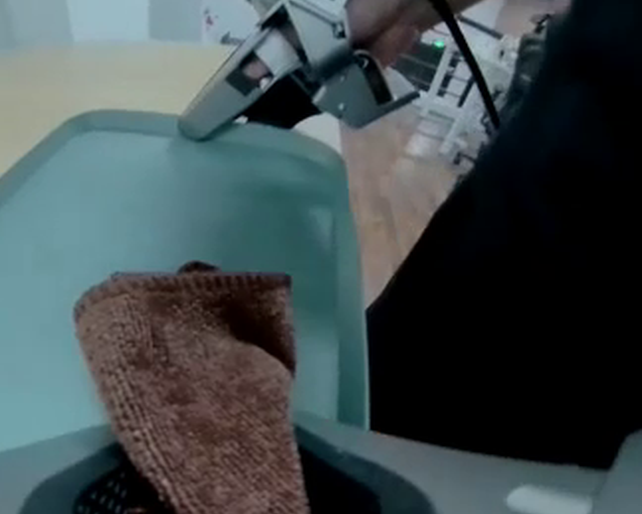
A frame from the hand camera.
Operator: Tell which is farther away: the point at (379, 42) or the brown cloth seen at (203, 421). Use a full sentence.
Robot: Between the point at (379, 42) and the brown cloth seen at (203, 421), the object deeper in the scene is the point at (379, 42).
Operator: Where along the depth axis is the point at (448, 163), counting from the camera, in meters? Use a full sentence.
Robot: The point at (448, 163) appears at a camera distance of 2.549 meters.
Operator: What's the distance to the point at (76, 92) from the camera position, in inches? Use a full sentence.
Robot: The point at (76, 92) appears at a camera distance of 9.9 inches.
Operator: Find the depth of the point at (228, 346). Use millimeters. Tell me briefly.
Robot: The depth of the point at (228, 346) is 88 millimeters.
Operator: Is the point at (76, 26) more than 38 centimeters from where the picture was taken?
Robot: Yes.
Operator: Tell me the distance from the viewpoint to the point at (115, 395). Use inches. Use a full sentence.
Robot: From the viewpoint of this photo, the point at (115, 395) is 2.5 inches away.
